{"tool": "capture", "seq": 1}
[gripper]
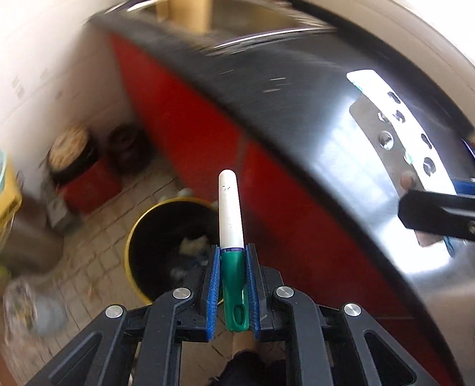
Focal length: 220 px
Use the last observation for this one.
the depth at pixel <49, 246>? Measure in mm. 702
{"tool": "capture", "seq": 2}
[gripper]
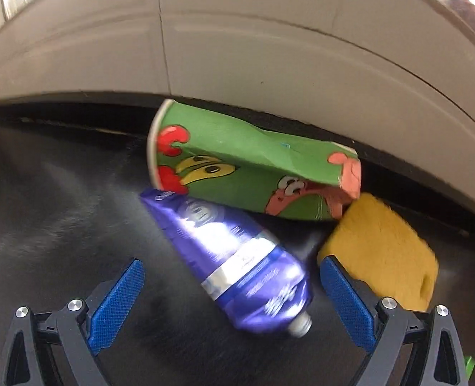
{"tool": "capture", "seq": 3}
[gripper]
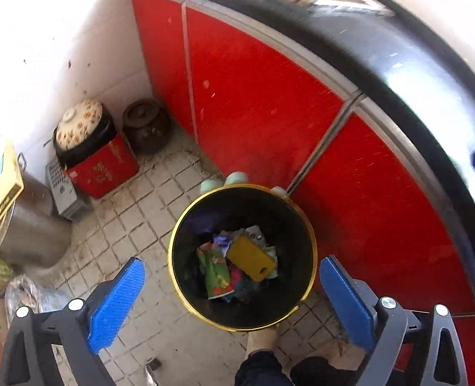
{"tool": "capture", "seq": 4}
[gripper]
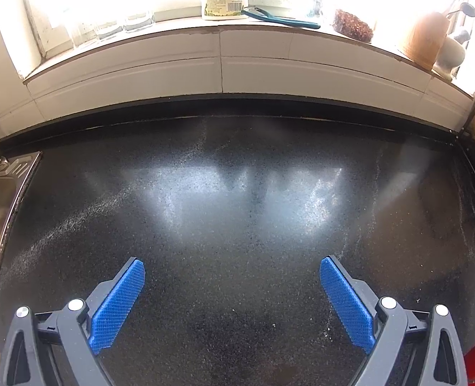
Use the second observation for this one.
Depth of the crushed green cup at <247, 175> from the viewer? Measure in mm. 133
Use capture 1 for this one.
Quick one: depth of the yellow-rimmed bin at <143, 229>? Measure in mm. 445
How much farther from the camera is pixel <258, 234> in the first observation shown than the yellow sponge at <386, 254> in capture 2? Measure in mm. 413
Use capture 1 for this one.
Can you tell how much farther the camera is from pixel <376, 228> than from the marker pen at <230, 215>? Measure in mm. 52
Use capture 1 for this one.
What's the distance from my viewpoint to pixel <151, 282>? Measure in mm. 470
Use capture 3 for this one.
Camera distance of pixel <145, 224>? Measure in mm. 824
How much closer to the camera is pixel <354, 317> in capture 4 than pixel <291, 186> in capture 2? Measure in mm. 66
